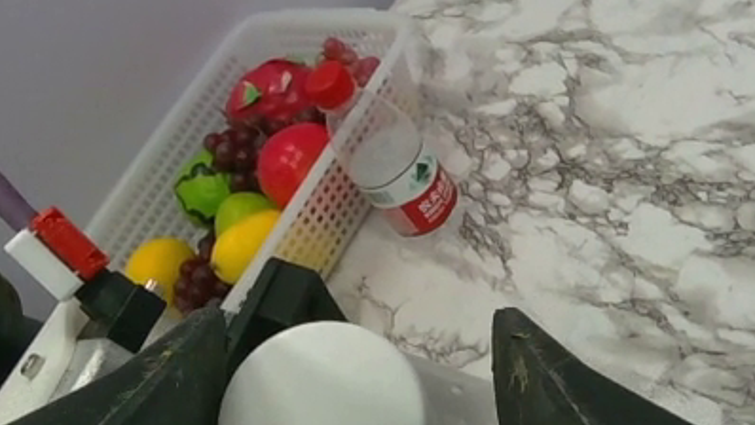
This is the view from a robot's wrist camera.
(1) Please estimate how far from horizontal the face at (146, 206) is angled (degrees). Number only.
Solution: 69
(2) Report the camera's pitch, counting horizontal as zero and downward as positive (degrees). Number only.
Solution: 41
